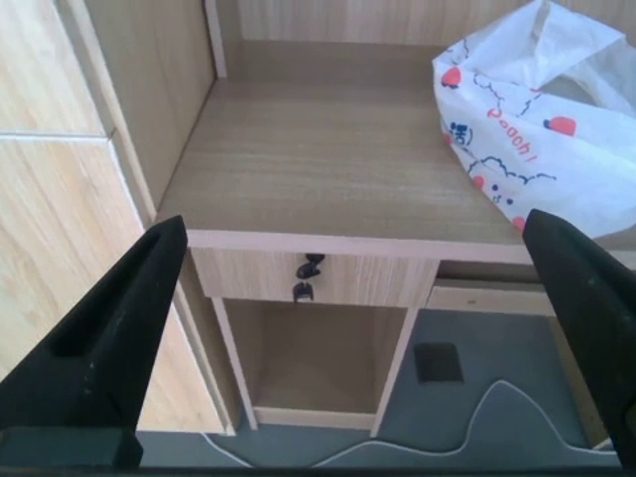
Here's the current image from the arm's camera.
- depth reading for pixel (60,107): 36.0 centimetres
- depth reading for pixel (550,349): 111.4 centimetres
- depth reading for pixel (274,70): 67.7 centimetres
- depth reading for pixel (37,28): 31.5 centimetres
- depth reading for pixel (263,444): 96.6 centimetres
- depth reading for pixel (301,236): 45.6 centimetres
